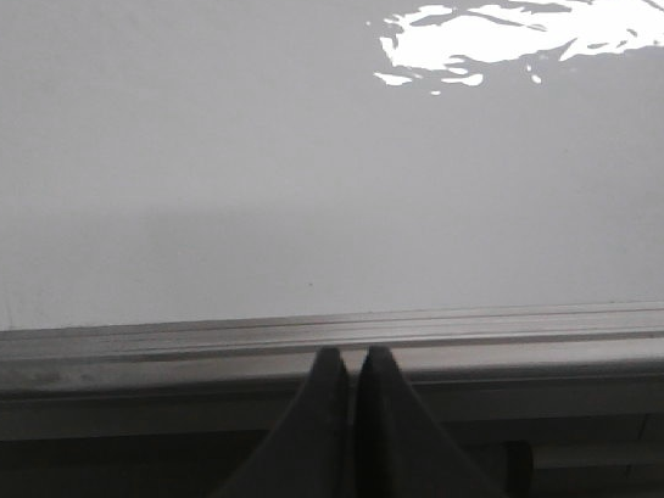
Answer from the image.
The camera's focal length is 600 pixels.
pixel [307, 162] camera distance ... 19.3cm
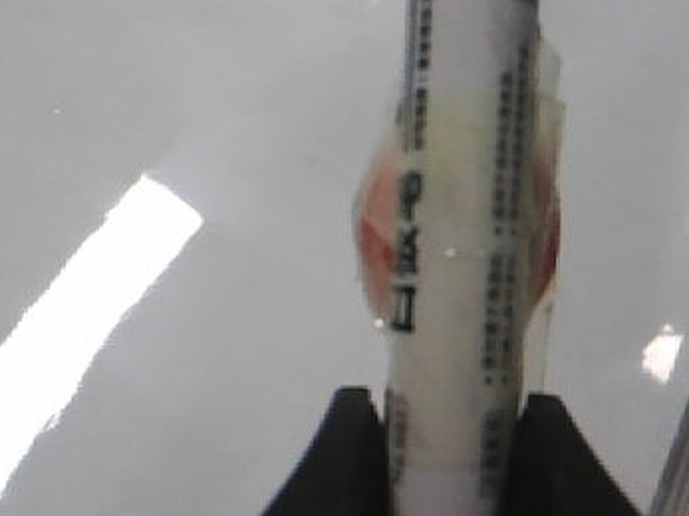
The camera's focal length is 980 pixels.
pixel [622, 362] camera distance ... 27.1cm
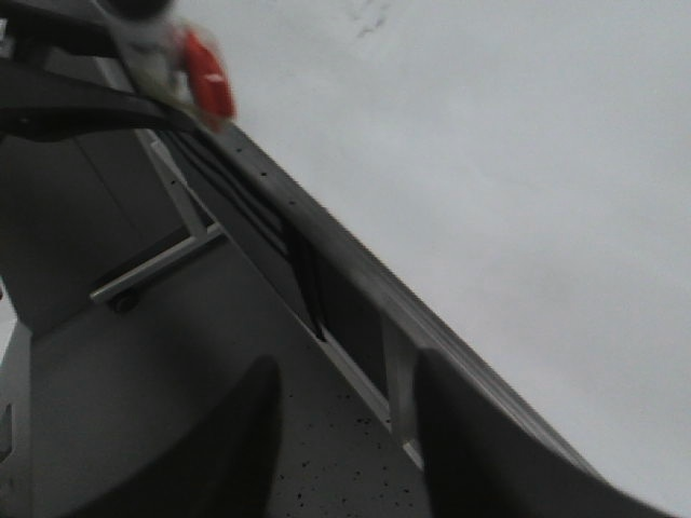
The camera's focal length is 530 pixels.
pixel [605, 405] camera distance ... 20.4cm
